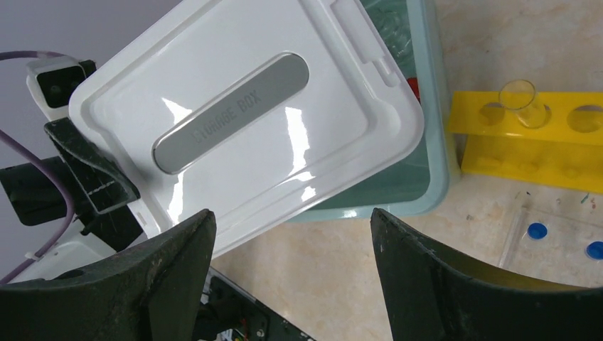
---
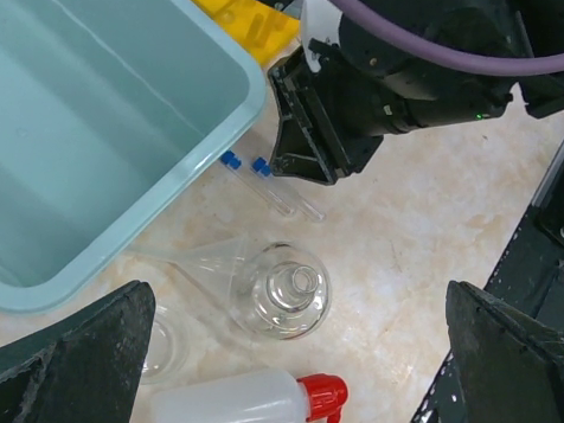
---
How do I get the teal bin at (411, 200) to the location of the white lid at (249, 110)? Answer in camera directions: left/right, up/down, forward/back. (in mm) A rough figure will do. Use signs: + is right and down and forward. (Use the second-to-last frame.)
(-136, -77, +6)
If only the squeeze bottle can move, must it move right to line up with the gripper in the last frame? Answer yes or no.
yes
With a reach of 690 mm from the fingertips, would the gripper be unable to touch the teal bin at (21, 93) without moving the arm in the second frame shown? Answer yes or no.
no
